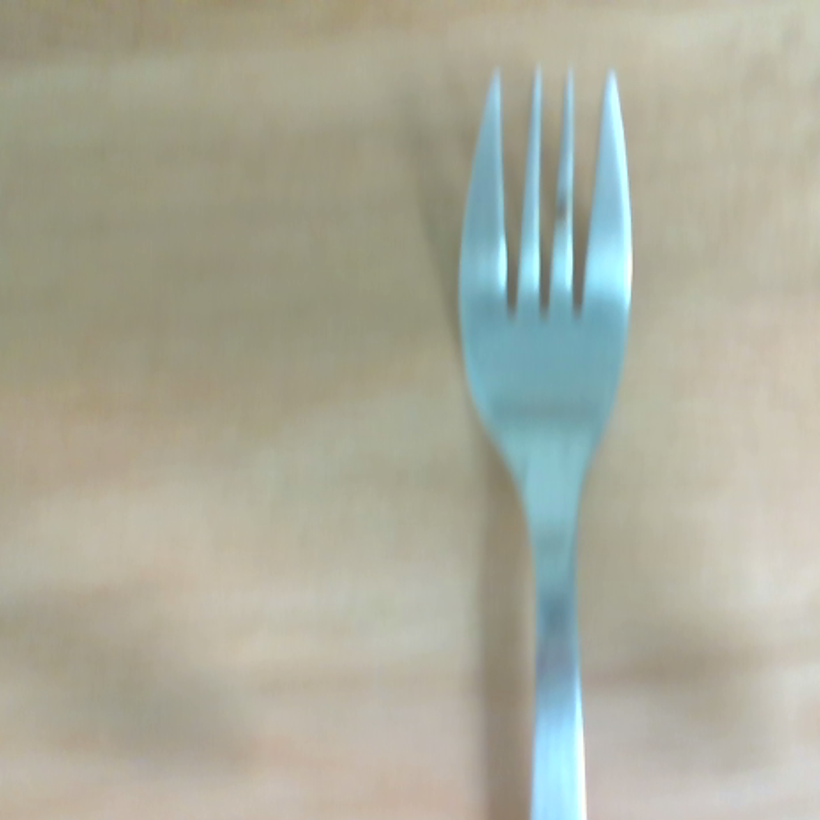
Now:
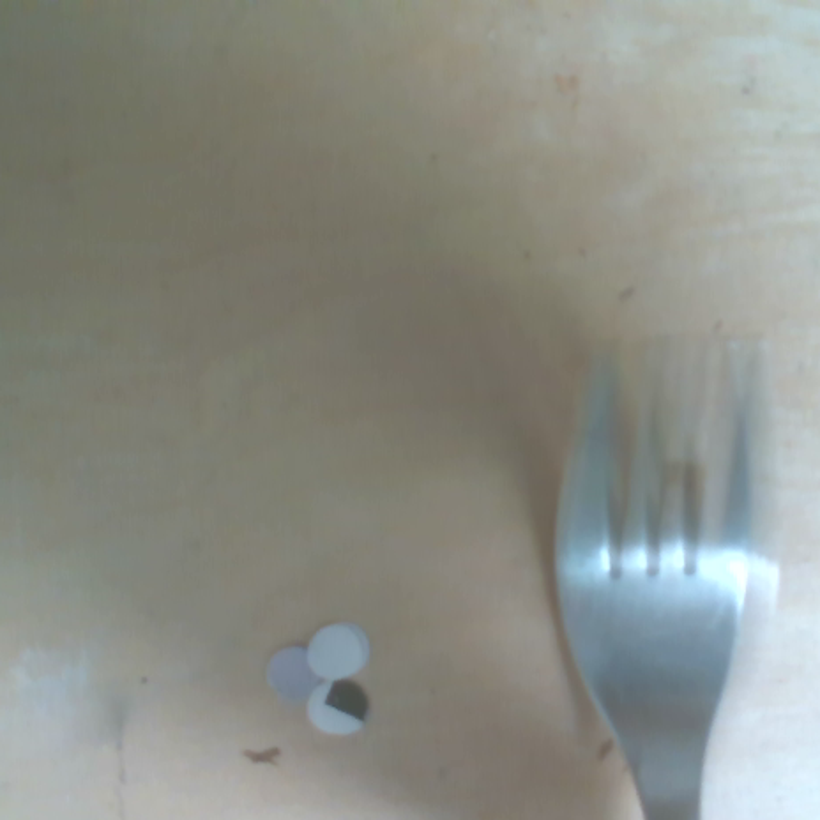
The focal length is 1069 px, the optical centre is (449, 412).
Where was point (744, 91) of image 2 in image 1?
out of view
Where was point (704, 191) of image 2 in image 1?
out of view
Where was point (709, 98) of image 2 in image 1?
out of view
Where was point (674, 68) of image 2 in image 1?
out of view
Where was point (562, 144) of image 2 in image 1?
out of view
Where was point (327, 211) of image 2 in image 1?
out of view
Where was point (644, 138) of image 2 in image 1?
out of view
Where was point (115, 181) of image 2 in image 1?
out of view
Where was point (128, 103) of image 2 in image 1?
out of view
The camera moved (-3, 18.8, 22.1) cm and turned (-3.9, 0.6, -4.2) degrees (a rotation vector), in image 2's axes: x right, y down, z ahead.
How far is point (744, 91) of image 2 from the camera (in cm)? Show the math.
Same point in image 1: out of view, so can't triangulate
Estimated depth ≈ 16.1 cm
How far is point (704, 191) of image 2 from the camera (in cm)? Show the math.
Same point in image 1: out of view, so can't triangulate
Estimated depth ≈ 16.2 cm
